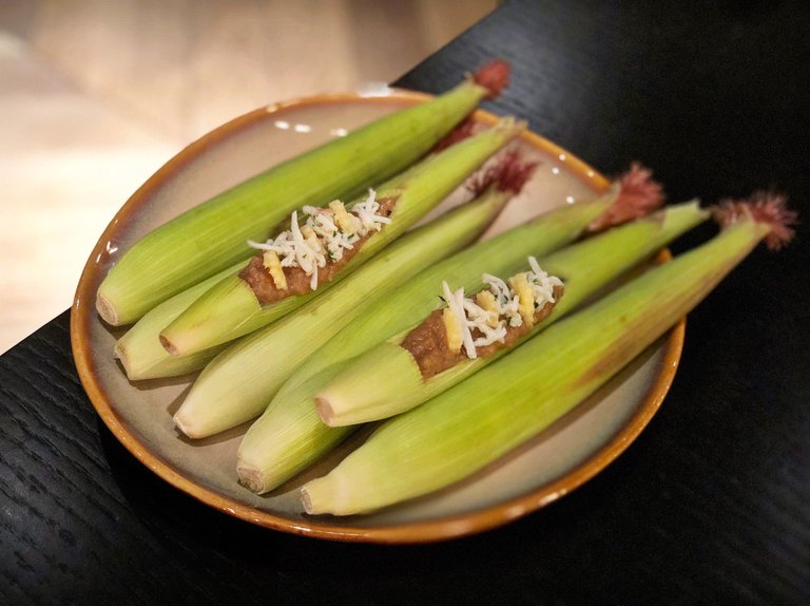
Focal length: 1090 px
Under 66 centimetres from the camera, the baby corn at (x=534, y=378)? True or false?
true

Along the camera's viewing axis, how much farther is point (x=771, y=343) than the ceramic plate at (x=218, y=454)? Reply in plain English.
Looks like 7.9 centimetres.

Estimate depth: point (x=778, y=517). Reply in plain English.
39.7 centimetres.

